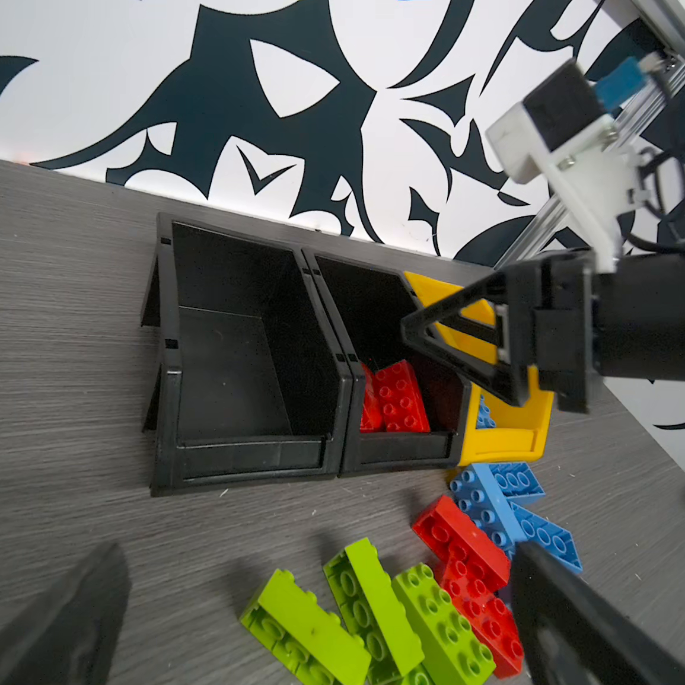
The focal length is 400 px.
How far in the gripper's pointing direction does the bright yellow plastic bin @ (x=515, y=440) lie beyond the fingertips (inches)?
9.1 in.
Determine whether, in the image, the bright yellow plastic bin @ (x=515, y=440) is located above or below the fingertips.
Above.
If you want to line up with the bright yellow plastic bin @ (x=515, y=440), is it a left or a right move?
Right.
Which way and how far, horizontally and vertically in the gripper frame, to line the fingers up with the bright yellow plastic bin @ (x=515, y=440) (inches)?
Right: 7.7 in, down: 6.2 in.
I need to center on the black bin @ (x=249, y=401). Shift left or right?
Left.
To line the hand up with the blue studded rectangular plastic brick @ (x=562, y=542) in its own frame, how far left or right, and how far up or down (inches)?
Right: 8.1 in, down: 7.6 in.
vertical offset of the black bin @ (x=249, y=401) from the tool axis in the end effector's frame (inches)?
Down: 3.8 in.
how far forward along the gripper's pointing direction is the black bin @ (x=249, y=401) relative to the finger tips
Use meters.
0.208 m.
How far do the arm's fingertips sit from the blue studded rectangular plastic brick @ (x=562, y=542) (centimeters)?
32.3 cm.
